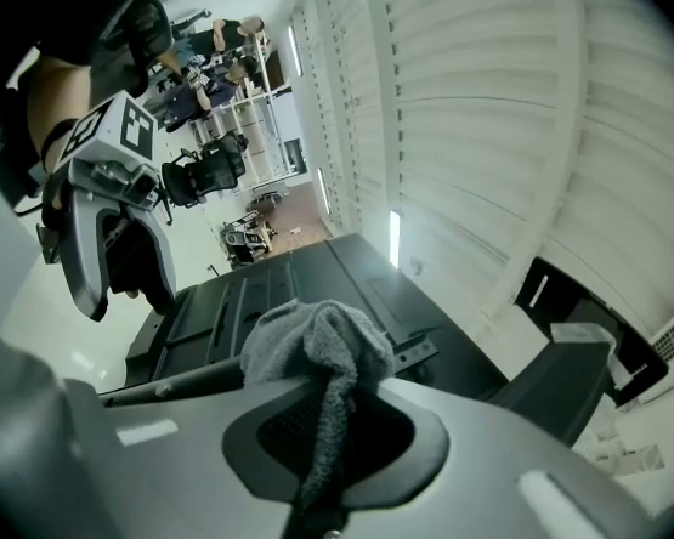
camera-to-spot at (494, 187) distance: 1.03 m
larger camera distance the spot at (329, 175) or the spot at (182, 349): The spot at (329, 175)
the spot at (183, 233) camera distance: 2.22 m
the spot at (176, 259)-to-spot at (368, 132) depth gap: 0.46 m
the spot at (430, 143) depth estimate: 1.45 m
